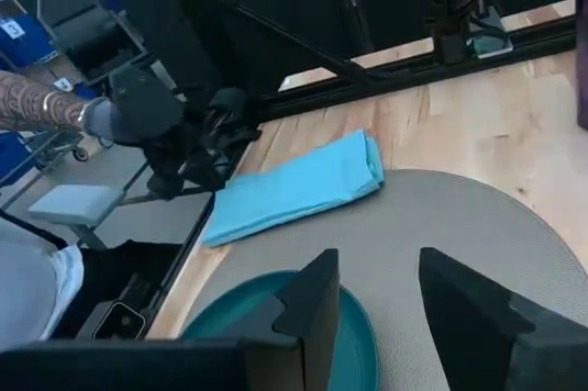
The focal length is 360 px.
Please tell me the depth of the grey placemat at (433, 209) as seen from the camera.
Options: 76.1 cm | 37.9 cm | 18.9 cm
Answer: 37.9 cm
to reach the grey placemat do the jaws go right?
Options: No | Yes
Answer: Yes
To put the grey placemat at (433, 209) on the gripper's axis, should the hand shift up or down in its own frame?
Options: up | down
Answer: down
